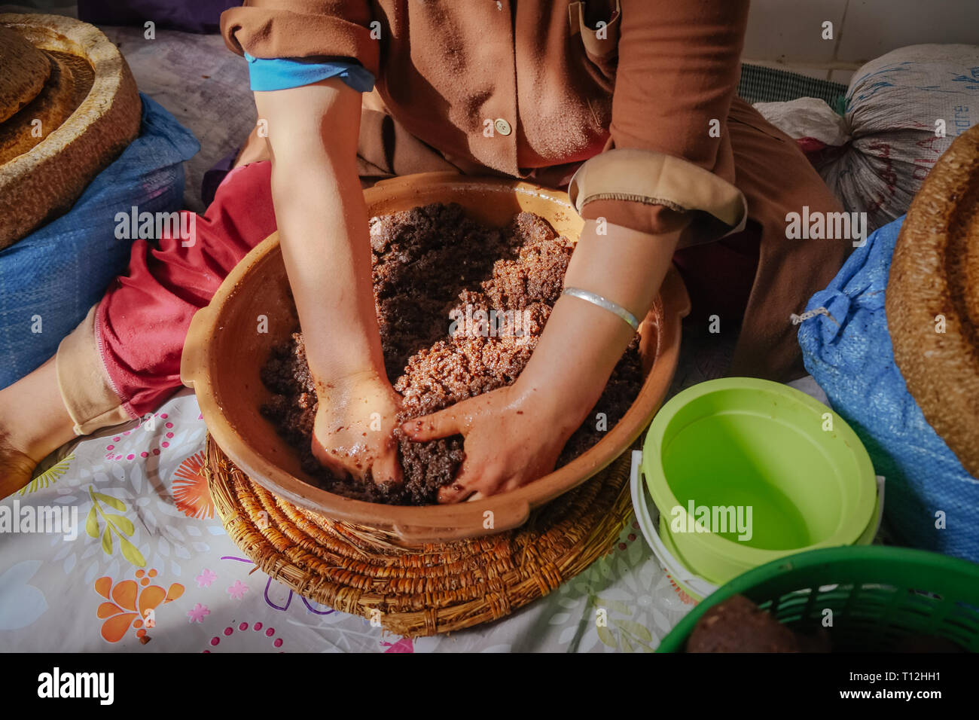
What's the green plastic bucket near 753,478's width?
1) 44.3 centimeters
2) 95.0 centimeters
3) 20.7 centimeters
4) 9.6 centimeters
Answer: 3)
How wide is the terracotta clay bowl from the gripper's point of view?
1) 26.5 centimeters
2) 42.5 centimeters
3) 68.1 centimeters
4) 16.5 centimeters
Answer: 2)
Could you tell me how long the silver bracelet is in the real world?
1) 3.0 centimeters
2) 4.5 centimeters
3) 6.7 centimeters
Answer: 3)
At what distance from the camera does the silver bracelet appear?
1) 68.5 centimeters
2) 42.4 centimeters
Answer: 1)
